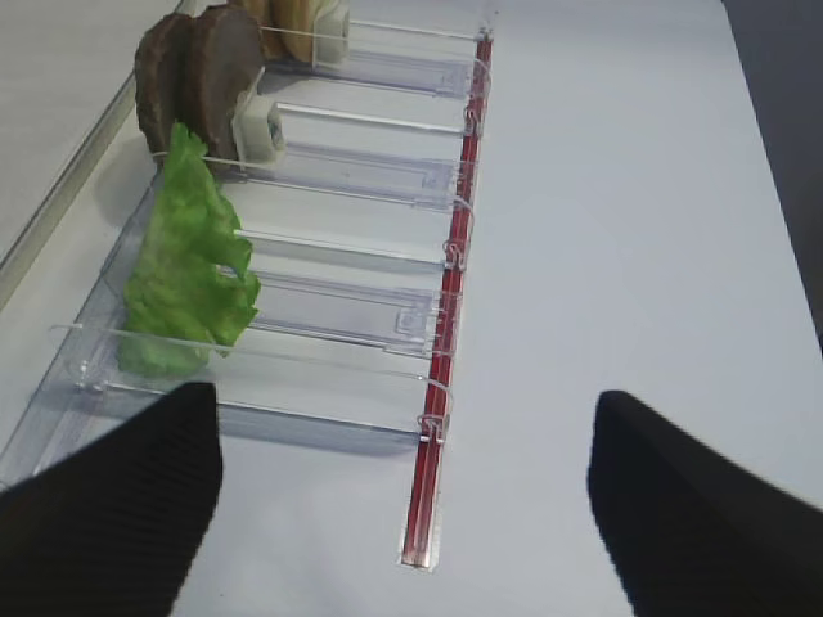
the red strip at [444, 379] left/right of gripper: Right
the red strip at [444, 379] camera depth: 0.32 m
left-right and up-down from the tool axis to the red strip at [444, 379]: 0.02 m to the right, then 0.09 m down
